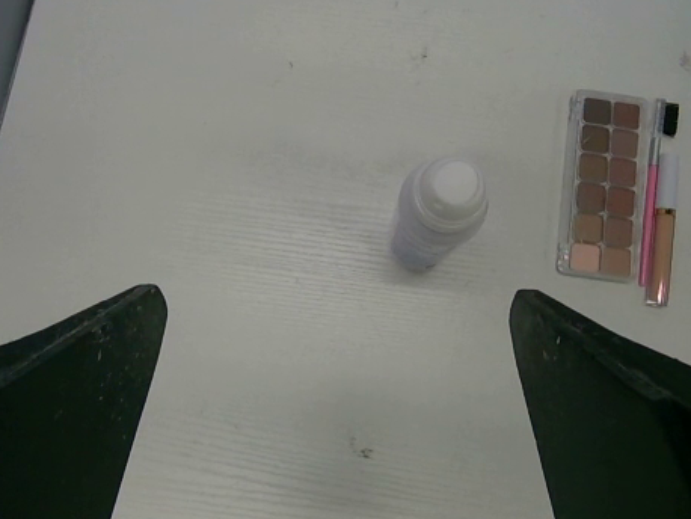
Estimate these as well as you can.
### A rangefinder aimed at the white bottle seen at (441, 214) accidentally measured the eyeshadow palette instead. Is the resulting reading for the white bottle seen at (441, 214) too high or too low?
Too high

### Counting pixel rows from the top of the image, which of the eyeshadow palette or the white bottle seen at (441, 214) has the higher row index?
The white bottle

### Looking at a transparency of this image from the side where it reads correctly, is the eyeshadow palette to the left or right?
Right

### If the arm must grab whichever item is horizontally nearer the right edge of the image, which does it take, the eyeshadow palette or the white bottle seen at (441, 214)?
The eyeshadow palette

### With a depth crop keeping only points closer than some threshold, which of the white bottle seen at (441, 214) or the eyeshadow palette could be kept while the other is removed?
The white bottle

